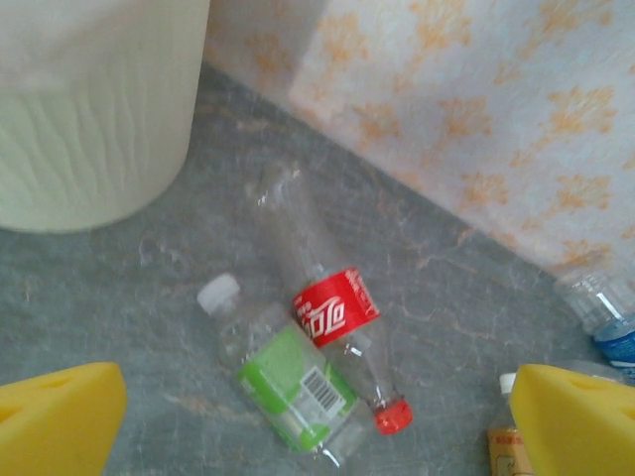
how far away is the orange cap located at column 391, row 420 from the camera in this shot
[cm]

It's about 29.3 cm away.

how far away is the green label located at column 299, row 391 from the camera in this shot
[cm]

It's about 26.7 cm away.

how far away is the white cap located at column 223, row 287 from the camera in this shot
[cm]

It's about 29.6 cm away.

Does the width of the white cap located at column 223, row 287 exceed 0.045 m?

No.

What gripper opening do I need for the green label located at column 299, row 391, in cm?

Something like 7.2 cm.

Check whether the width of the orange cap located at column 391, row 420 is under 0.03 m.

Yes.

